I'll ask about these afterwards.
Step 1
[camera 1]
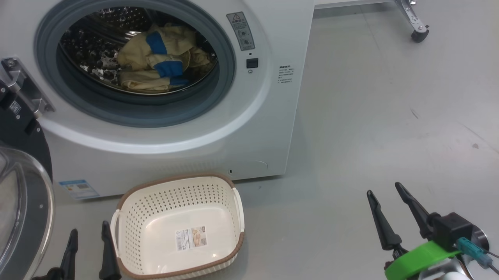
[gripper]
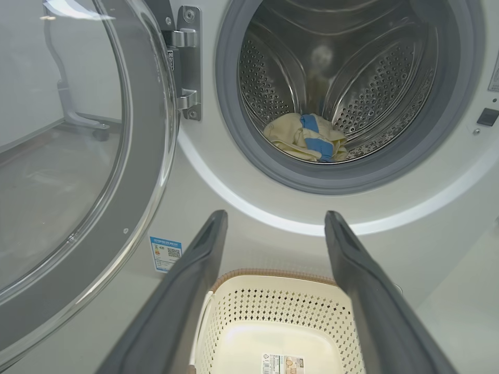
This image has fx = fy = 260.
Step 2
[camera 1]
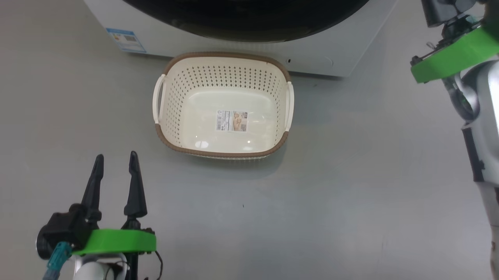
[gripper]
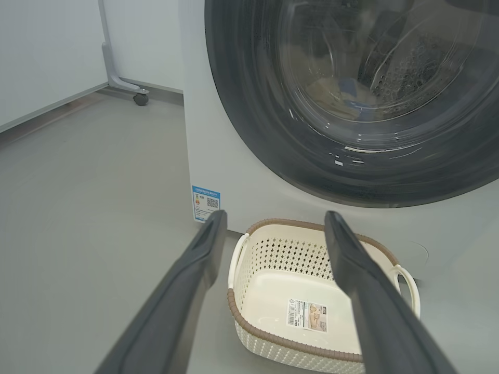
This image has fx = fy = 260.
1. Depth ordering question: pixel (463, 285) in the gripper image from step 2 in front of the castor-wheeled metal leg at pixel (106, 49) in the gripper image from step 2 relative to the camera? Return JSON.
{"value": true}
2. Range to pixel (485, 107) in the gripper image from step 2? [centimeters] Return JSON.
{"value_cm": 30.4}
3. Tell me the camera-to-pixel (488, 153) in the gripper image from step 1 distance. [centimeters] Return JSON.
{"value_cm": 31.5}
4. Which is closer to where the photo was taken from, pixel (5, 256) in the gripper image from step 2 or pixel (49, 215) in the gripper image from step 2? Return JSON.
{"value": "pixel (5, 256) in the gripper image from step 2"}
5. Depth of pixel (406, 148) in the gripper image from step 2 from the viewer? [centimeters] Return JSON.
{"value_cm": 37.6}
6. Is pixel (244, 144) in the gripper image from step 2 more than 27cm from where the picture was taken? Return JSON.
{"value": true}
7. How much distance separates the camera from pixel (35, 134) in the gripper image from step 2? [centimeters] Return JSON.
{"value_cm": 98.1}
